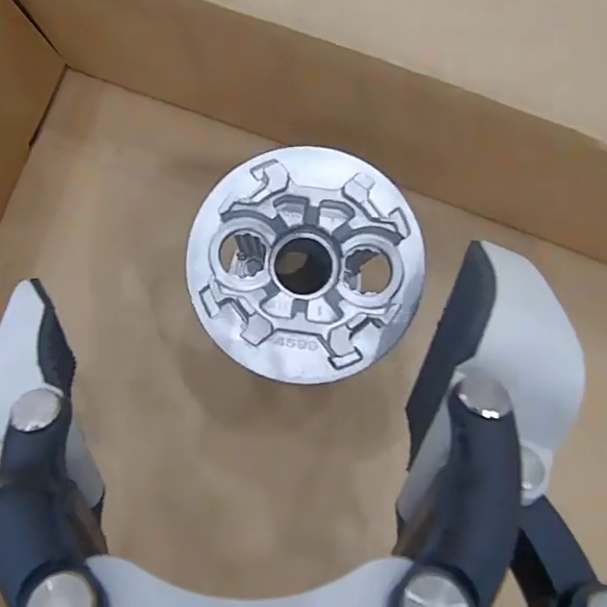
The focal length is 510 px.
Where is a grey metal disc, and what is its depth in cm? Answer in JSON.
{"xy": [307, 277], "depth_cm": 12.3}
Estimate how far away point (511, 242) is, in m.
0.18
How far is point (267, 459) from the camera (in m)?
0.17
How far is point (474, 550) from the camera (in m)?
0.06
